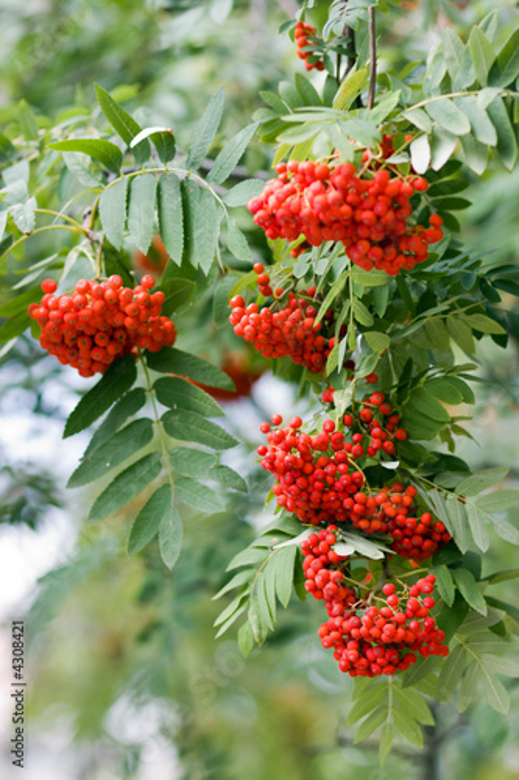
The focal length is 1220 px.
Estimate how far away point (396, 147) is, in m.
0.63
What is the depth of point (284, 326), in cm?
68.3
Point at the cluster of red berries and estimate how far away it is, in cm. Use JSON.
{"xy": [348, 212], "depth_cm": 58.3}
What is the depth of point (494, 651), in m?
0.69
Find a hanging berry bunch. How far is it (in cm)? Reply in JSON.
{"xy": [345, 484], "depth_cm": 64.4}
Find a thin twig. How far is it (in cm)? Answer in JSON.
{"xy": [373, 58], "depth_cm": 64.4}
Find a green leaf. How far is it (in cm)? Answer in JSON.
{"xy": [200, 225], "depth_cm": 73.7}
